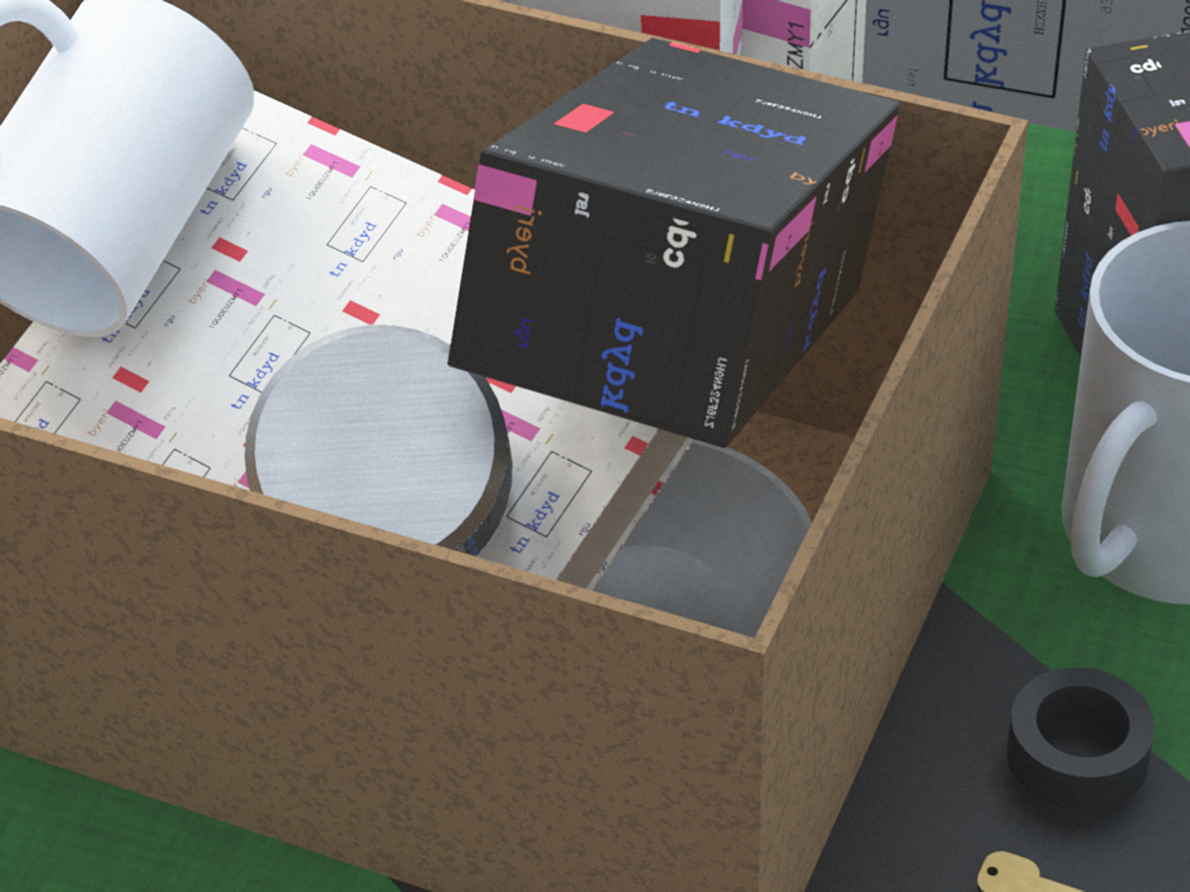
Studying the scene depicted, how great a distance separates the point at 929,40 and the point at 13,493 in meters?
0.796

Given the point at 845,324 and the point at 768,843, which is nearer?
the point at 768,843

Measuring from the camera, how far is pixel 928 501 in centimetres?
95.1

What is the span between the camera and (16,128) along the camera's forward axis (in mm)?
933

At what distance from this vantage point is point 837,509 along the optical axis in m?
0.814

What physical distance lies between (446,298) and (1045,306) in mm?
292

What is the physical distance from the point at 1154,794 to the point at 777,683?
0.686ft

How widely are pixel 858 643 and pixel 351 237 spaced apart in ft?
0.771

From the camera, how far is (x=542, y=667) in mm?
817

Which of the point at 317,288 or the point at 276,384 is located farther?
the point at 317,288

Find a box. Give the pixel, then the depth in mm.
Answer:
(670, 237), 802 mm

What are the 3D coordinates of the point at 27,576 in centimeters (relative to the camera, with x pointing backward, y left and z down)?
(-89.4, 18.5, 4.2)

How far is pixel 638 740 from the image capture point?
2.698 feet

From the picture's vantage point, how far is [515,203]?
81.5 cm

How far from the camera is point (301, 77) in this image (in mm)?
1059

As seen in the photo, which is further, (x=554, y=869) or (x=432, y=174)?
(x=432, y=174)

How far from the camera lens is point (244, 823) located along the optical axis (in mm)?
944

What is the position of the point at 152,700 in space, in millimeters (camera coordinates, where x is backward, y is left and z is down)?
(-915, 148, 85)
